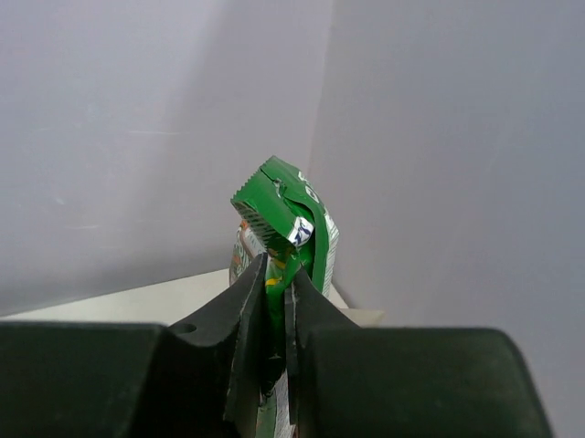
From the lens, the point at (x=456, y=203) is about 49.9 centimeters away.
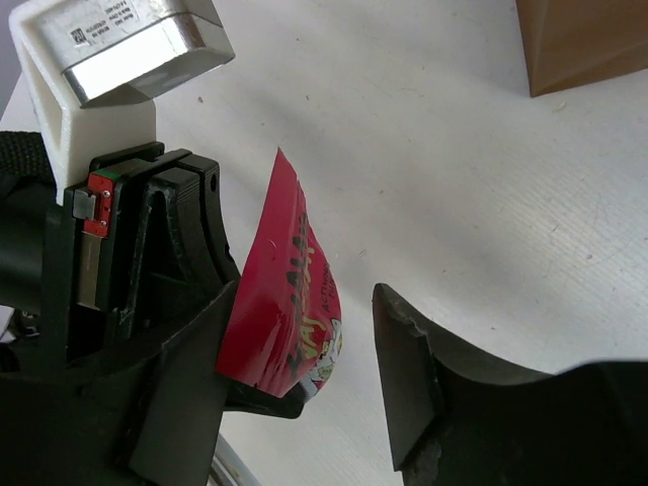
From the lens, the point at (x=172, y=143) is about 36.2 centimeters away.
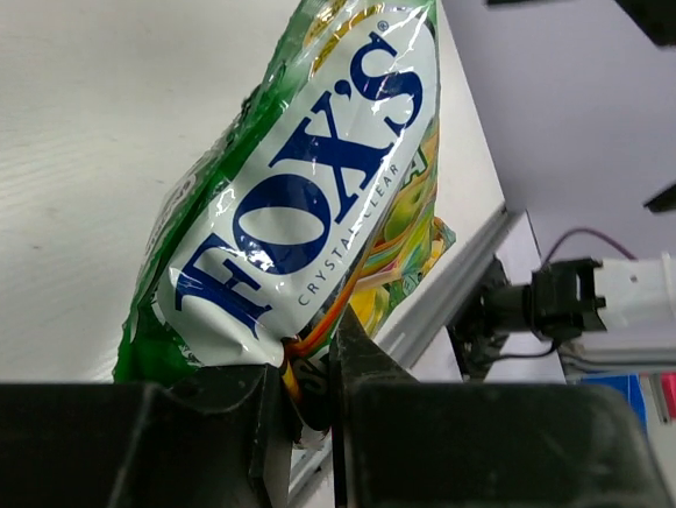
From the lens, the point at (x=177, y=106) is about 29.9 centimeters away.
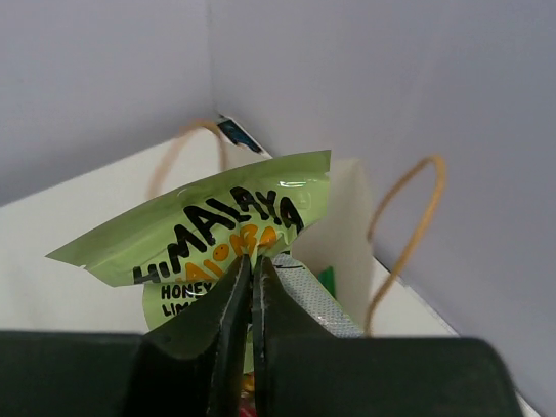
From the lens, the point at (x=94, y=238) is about 14.4 centimeters away.
